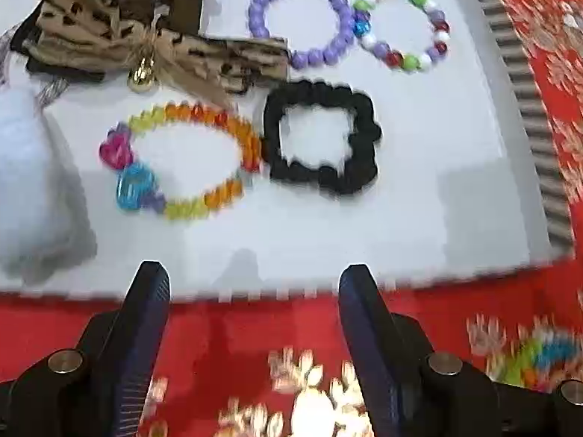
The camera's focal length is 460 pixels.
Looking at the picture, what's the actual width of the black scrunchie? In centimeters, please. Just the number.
5.7

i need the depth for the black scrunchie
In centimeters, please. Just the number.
22.0

